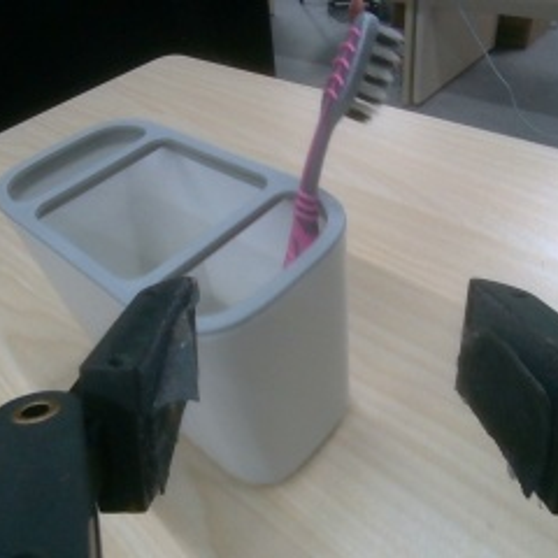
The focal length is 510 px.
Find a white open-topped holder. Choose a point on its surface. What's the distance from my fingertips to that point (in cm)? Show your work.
Where the fingertips would meet: at (322, 308), depth ≈ 11.2 cm
White open-topped holder: at (138, 205), depth ≈ 25.0 cm
Forward = object depth - fingertip depth = 25.0 - 11.2 = 13.8 cm
Right of the fingertips ≈ -8.0 cm
Down from the fingertips ≈ -4.3 cm
Straight-line distance = sqrt(forward^2 + right^2 + down^2) = sqrt(13.8^2 + (-8.0)^2 + (-4.3)^2) = 16.5 cm
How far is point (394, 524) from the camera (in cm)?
20.6
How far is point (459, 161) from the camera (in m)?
0.384
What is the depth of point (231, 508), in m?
0.219
